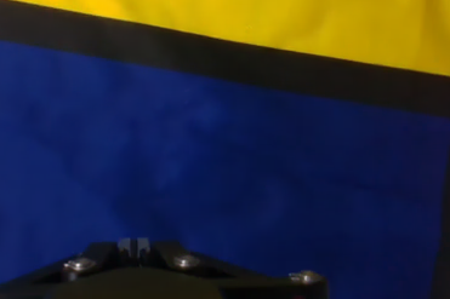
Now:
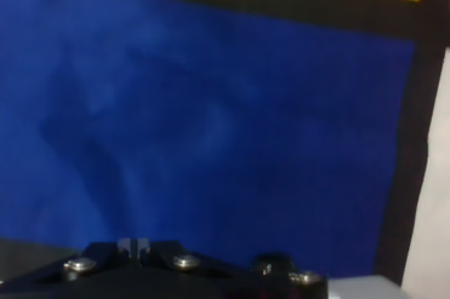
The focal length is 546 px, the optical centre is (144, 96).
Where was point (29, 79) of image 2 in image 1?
[100, 156]
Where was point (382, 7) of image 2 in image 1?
[424, 86]
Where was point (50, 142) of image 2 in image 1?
[118, 213]
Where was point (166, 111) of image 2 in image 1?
[225, 184]
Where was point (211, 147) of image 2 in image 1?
[267, 217]
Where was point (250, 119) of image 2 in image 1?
[303, 191]
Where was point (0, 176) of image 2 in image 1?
[73, 245]
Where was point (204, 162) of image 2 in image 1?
[260, 232]
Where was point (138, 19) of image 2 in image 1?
[198, 100]
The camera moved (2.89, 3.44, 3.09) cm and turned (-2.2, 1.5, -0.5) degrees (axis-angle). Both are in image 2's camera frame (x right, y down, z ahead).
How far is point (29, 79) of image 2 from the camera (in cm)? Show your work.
Same point in image 1: (100, 156)
Lens distortion: small
Without the rotation = (100, 156) rotated by (2.2, -1.5, 0.5) degrees = (85, 135)
Shift in x = 85 - 29 = 56 px
Pixels from centre = 85 - 144 = -59 px
Depth = (focal length · move right - pixels from centre · move ahead) / shift = (546 · 2.89 - (-59) · 3.09) / 56 = (1577.94 - (-182.31)) / 56 = 1760.25 / 56 = 31.4 cm
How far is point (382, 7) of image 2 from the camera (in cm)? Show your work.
Same point in image 1: (424, 86)
Lens distortion: small
Without the rotation = (424, 86) rotated by (2.2, -1.5, 0.5) degrees = (407, 68)
Shift in y = 68 - 7 = 61 px
Pixels from centre = 68 - 96 = -28 px
Depth = (focal length · move down - pixels from centre · move ahead) / shift = (546 · 3.44 - (-28) · 3.09) / 61 = (1878.24 - (-86.52)) / 61 = 1964.76 / 61 = 32.2 cm
